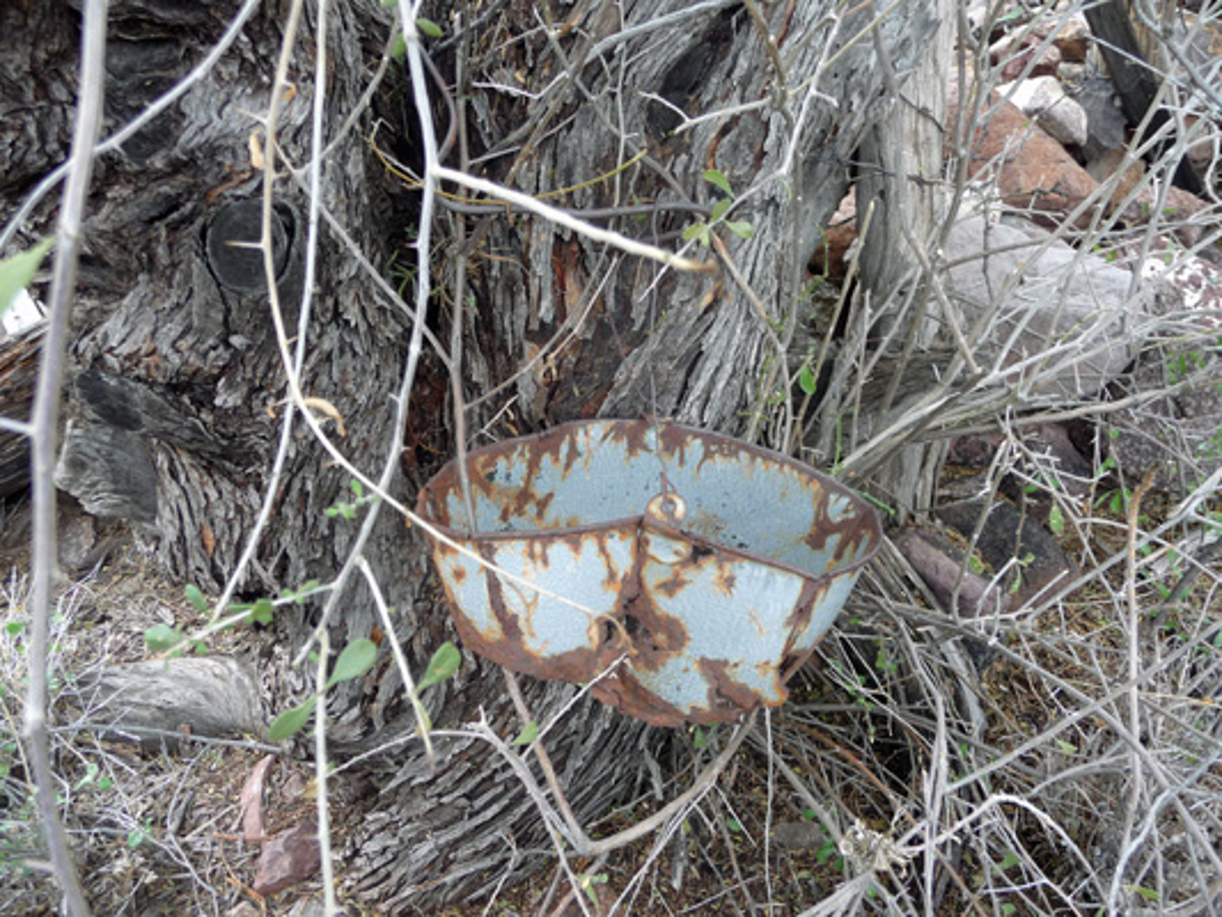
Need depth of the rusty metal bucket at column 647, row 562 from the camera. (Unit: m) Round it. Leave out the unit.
0.74
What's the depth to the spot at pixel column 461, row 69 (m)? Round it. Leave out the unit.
0.87
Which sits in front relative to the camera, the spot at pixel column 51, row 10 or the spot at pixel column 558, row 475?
spot at pixel column 51, row 10
